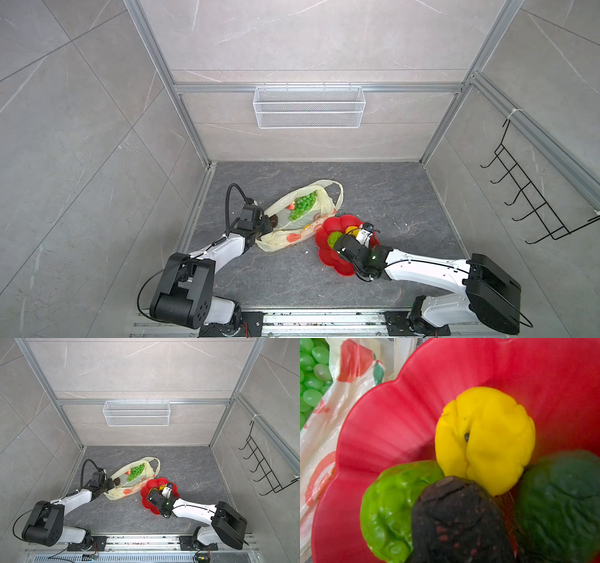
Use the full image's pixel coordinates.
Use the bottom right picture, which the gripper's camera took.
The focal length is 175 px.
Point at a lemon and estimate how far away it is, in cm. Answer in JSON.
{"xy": [484, 438], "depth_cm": 9.1}
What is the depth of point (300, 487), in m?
0.15
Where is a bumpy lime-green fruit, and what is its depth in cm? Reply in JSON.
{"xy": [388, 512], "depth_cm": 10.2}
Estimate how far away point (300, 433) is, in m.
0.14
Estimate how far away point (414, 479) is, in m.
0.11
